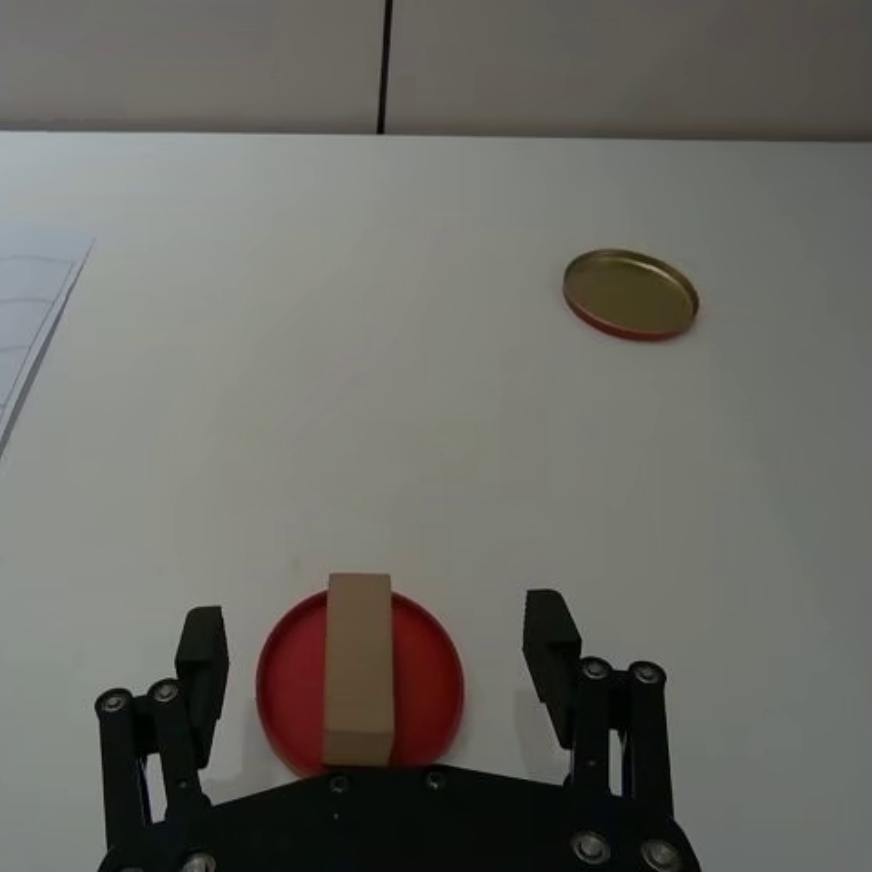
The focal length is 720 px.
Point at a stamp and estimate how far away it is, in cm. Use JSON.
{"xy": [358, 663], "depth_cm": 19.5}
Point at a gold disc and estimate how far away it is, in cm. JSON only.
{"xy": [631, 293], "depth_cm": 35.9}
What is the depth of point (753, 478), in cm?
29.1
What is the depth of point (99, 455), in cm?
28.2
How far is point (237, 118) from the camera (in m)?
0.438
